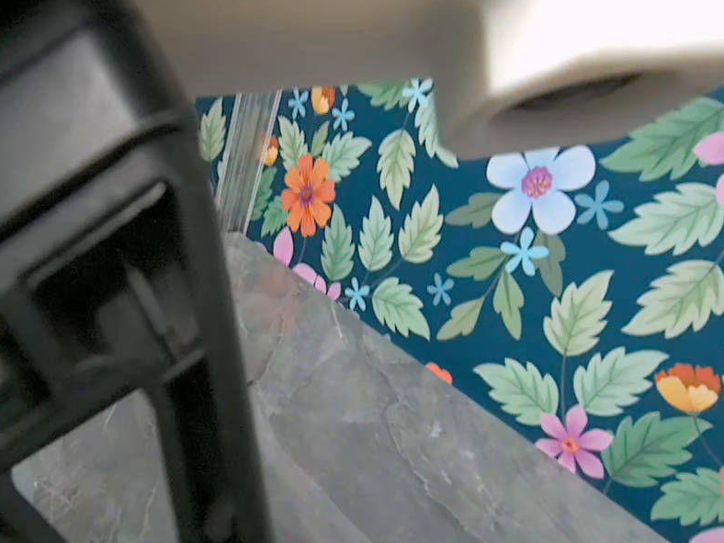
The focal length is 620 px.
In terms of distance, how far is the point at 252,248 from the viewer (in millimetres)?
796

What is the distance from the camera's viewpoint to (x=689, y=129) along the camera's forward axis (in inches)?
20.84

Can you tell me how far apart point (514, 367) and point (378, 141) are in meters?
0.25

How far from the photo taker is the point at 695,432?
0.52 m

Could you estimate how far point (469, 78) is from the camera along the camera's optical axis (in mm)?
90

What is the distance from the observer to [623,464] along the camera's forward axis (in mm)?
549

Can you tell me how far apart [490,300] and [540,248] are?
0.192 feet

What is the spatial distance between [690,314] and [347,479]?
0.874 feet

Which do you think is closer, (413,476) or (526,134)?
(526,134)

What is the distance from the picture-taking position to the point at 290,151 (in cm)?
76.7

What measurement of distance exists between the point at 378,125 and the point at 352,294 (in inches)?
6.48

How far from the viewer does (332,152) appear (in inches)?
28.57

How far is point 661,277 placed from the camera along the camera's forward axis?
0.54 metres

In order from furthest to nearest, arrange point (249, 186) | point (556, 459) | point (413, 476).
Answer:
point (249, 186) → point (556, 459) → point (413, 476)

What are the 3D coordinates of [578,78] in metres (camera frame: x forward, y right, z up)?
(0.086, 0.023, 0.020)

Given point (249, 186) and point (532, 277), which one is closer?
point (532, 277)

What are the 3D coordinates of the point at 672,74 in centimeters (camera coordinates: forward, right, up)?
(9.4, 3.5, 2.1)

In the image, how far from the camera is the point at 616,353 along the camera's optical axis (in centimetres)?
55.4

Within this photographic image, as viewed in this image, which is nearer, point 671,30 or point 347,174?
point 671,30

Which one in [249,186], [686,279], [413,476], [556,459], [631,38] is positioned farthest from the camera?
[249,186]

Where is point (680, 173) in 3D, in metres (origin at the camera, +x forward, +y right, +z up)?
(0.531, 0.210, 0.058)

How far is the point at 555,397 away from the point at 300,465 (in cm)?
24.1

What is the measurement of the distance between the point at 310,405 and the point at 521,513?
0.565 feet
